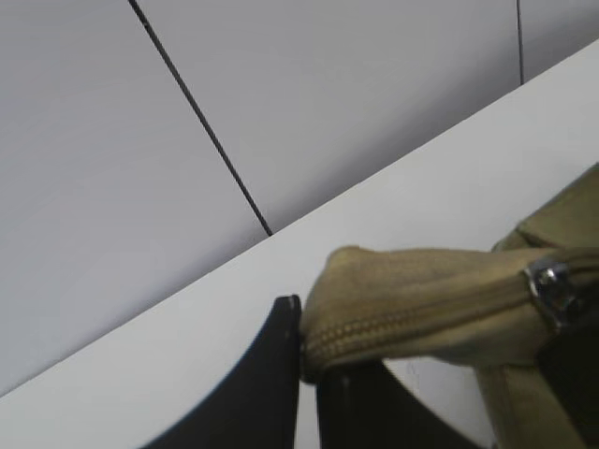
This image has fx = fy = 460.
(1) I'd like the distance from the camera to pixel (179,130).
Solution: Approximately 429 millimetres
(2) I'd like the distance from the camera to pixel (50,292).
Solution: Approximately 451 millimetres
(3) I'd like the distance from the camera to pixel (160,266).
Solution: Approximately 494 millimetres
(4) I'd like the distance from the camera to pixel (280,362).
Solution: Approximately 85 millimetres
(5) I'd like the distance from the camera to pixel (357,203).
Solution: Approximately 495 millimetres
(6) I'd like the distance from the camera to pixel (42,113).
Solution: Approximately 371 millimetres
